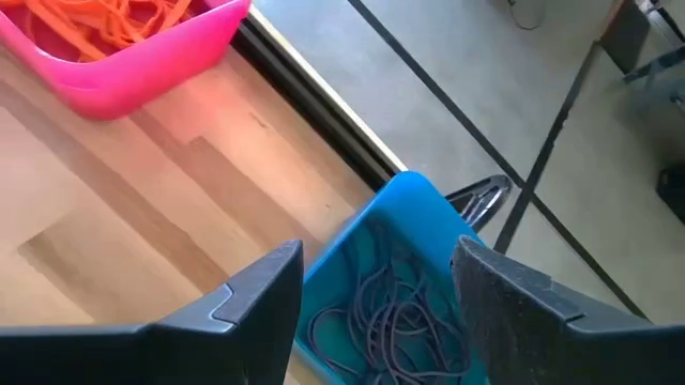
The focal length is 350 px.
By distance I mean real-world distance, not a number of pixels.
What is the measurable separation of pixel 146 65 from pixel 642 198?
3.07m

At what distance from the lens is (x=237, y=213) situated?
0.748ft

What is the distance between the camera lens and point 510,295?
7.3 cm

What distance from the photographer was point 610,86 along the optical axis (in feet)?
9.03

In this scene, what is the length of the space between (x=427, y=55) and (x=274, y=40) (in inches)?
67.53

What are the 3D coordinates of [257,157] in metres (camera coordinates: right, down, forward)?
(-0.065, -0.025, 0.247)

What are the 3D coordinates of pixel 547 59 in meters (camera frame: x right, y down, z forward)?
(1.381, -0.936, 2.404)

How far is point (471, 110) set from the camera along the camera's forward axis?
1.81 metres

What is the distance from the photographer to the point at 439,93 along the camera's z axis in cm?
174.1

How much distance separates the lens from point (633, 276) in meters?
2.02

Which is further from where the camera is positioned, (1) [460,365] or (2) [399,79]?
(2) [399,79]

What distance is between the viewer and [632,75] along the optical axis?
9.531ft

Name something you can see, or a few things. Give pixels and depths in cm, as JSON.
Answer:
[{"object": "teal basket", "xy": [396, 215], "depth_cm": 25.8}]

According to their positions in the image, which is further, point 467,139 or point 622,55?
point 622,55

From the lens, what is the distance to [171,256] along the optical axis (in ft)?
0.67

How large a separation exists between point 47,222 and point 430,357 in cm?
25.0

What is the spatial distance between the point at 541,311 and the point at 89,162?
0.23 m

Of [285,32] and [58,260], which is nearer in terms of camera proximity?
[58,260]
